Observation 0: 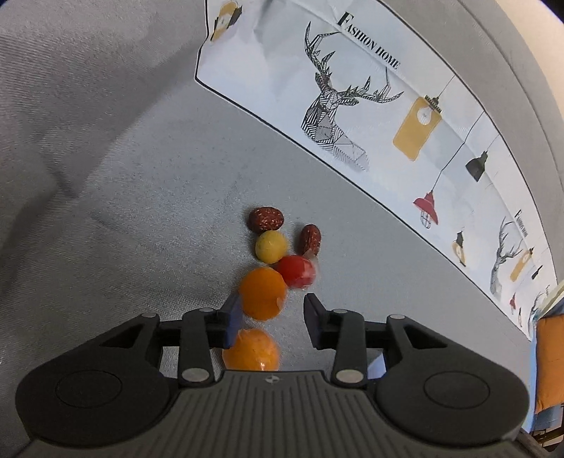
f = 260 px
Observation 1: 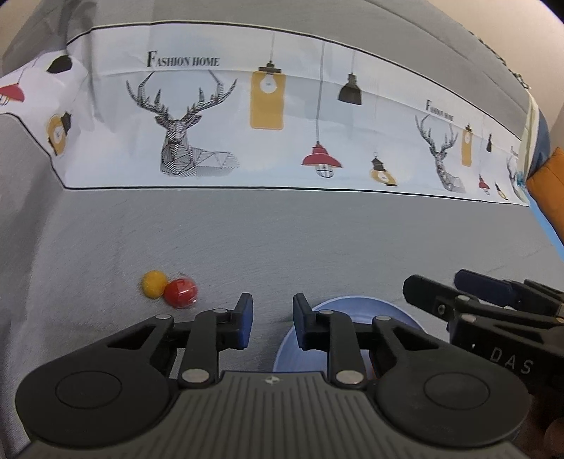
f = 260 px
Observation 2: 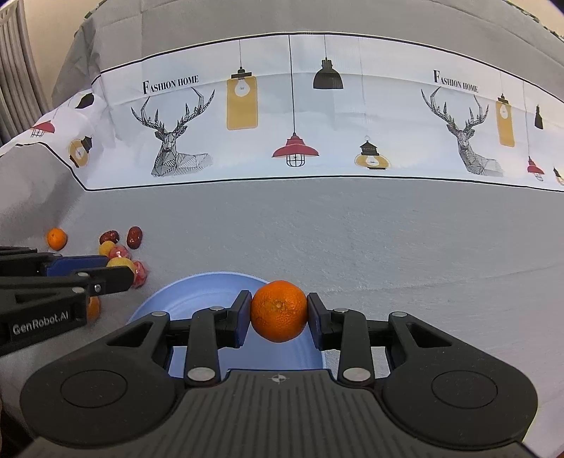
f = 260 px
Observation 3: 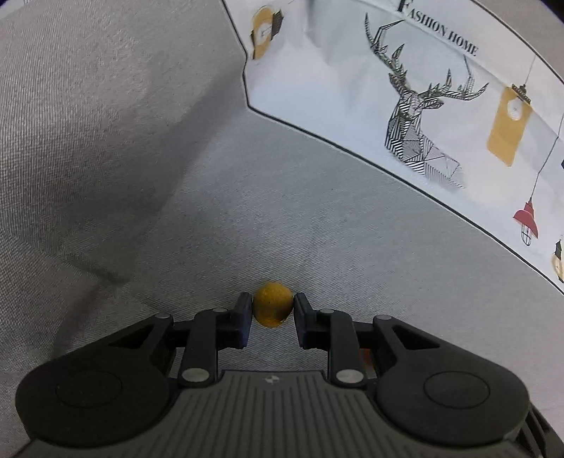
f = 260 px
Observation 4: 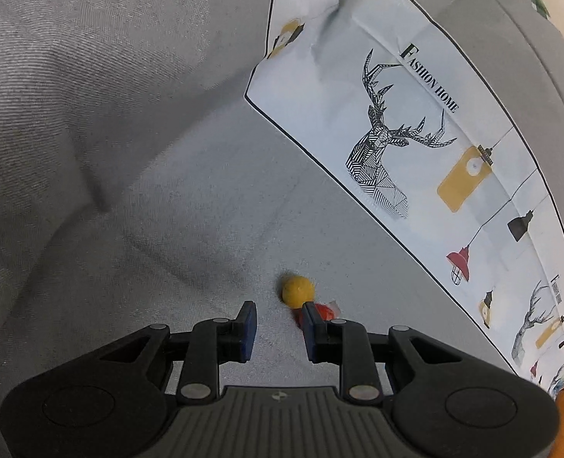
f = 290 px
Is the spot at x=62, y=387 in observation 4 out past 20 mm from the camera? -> Yes
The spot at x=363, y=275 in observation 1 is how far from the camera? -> Approximately 322 mm
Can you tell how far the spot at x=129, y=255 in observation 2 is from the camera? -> Approximately 320 mm
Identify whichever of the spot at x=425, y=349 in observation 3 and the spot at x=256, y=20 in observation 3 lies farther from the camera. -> The spot at x=256, y=20 in observation 3
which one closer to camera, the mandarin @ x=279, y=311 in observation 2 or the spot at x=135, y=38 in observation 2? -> The mandarin @ x=279, y=311 in observation 2
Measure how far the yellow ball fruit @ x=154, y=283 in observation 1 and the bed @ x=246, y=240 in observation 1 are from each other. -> Approximately 128 mm
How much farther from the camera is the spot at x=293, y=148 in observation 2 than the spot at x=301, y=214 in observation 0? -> 187 mm
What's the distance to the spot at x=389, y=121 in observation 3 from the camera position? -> Approximately 270 mm
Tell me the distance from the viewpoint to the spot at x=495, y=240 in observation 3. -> Approximately 244 mm
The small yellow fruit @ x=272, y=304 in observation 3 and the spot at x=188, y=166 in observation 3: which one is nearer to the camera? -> The small yellow fruit @ x=272, y=304 in observation 3
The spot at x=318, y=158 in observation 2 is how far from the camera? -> Approximately 447 mm
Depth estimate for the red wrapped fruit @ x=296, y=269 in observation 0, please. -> Approximately 210 mm
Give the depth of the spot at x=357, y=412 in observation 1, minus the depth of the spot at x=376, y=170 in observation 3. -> -200 mm
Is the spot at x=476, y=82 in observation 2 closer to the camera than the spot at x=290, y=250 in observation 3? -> No
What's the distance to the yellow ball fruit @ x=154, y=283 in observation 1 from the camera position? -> Approximately 233 mm
